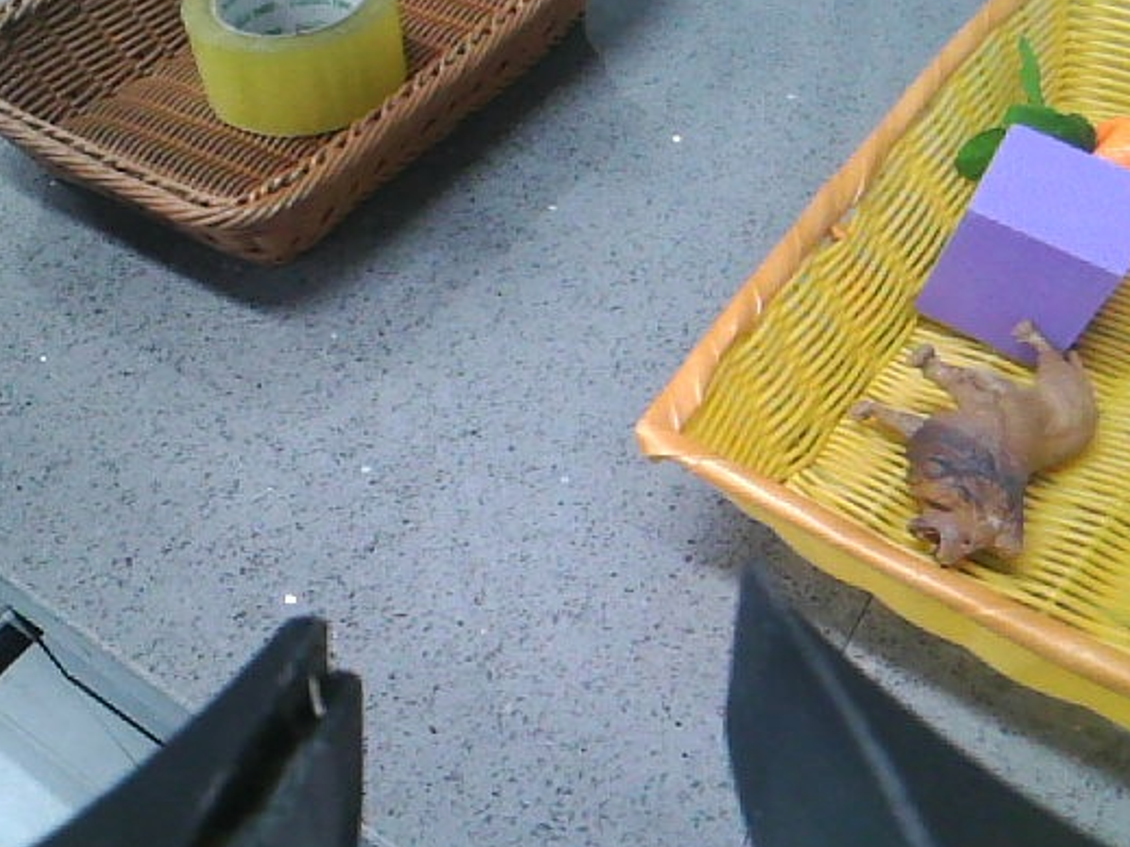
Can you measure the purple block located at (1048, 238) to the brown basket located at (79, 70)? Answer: They're about 49 centimetres apart.
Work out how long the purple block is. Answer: About 8 centimetres.
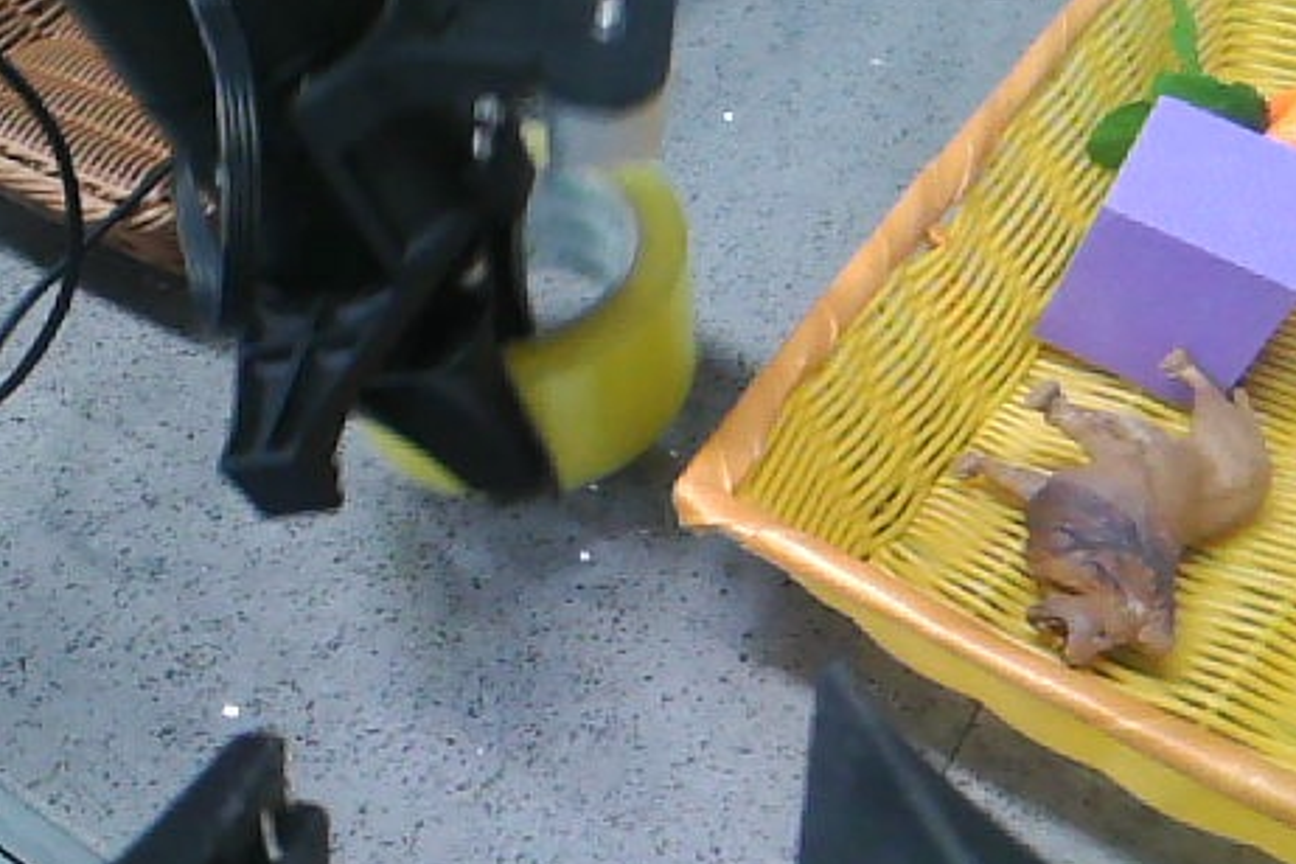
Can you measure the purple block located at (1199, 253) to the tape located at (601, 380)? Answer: They're about 18 centimetres apart.
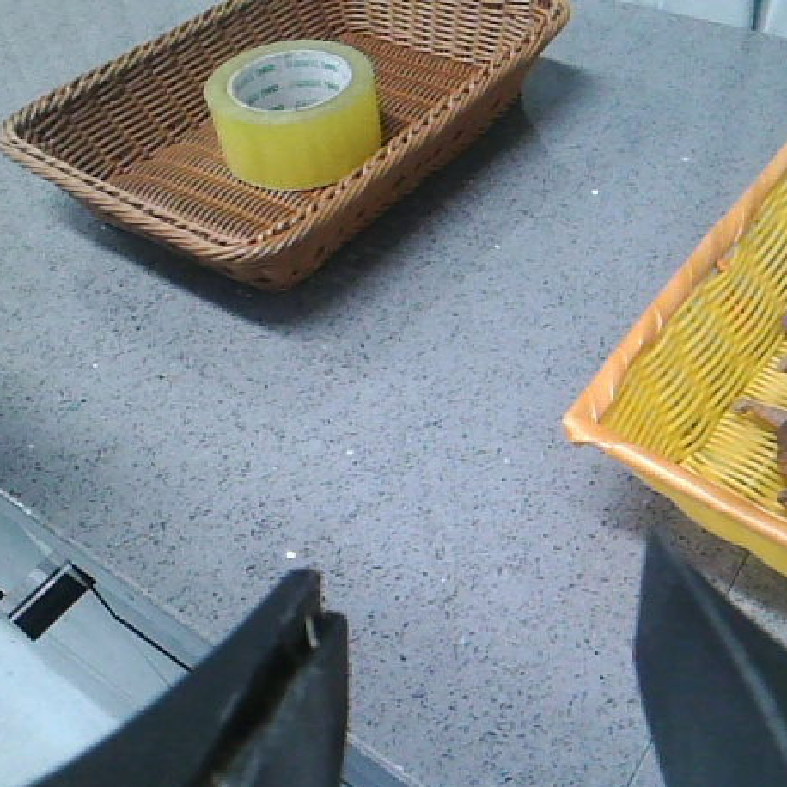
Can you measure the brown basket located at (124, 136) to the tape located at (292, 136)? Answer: They're about 14 centimetres apart.
